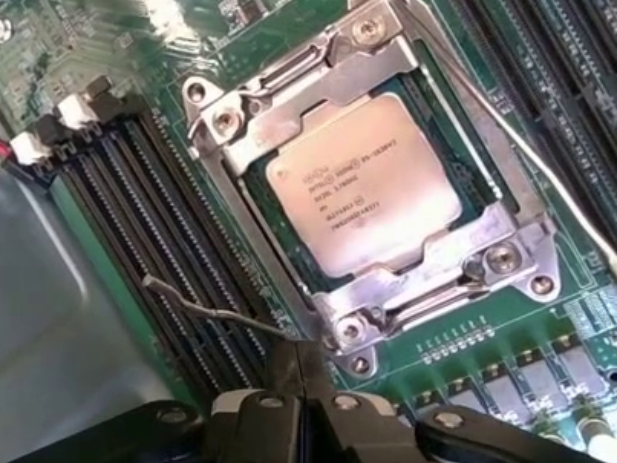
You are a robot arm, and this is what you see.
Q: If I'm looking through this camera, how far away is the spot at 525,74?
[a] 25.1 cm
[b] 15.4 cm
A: b
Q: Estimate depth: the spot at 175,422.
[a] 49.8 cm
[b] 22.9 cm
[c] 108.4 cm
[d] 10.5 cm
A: d
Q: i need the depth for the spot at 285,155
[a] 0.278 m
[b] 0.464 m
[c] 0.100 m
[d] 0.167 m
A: d
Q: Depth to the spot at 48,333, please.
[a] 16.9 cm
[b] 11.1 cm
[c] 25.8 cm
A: a
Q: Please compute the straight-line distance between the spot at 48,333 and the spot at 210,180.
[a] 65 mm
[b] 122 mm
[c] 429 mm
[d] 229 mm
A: a
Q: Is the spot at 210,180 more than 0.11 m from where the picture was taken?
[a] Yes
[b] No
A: a
